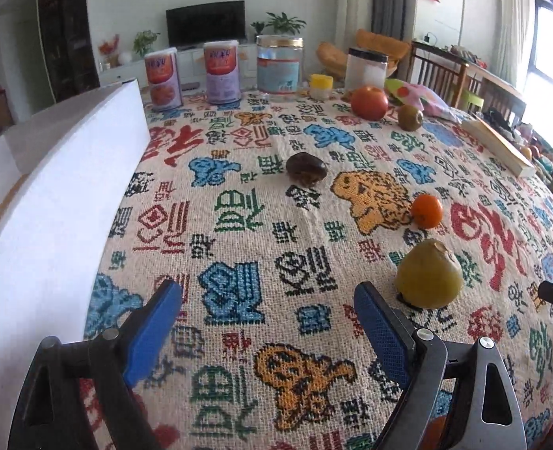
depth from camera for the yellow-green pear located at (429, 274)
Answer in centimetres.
13.2 cm
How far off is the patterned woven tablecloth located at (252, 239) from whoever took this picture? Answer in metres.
0.198 m
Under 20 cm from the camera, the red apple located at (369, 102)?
no
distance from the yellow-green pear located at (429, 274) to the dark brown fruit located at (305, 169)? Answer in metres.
0.147 m
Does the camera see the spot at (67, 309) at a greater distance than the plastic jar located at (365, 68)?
no
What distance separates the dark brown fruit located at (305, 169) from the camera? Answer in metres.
0.230 m
